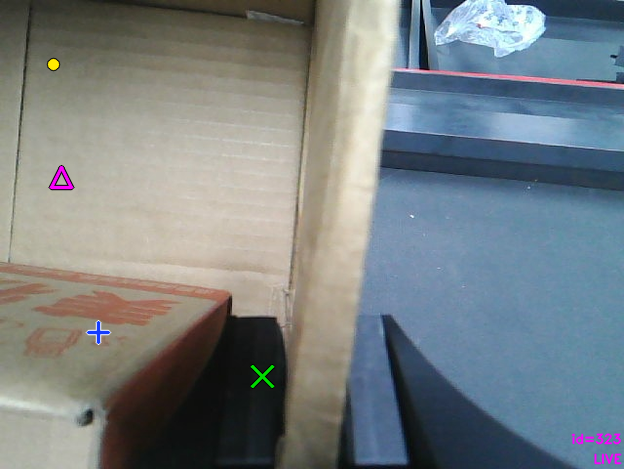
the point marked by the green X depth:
8.7 cm.
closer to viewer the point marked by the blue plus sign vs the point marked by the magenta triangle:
The point marked by the blue plus sign.
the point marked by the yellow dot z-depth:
25.7 cm.
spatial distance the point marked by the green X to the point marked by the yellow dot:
23.9 cm.
